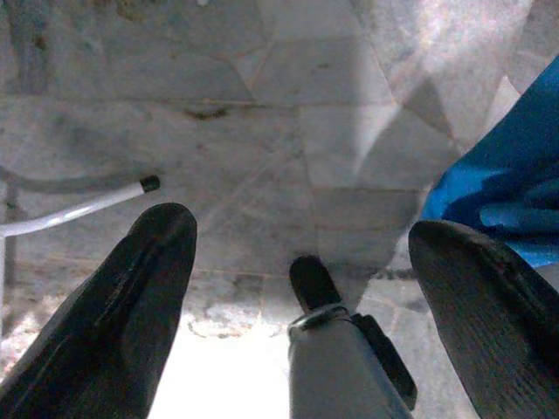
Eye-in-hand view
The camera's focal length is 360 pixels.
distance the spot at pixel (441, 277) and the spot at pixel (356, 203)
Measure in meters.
0.558 meters
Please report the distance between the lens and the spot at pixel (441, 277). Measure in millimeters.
86 millimeters
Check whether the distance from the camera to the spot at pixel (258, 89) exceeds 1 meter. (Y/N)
N
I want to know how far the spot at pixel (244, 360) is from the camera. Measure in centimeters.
63.6 centimeters
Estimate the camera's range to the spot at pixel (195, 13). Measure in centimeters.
66.3 centimeters
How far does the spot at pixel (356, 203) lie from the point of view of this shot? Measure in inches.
25.0 inches
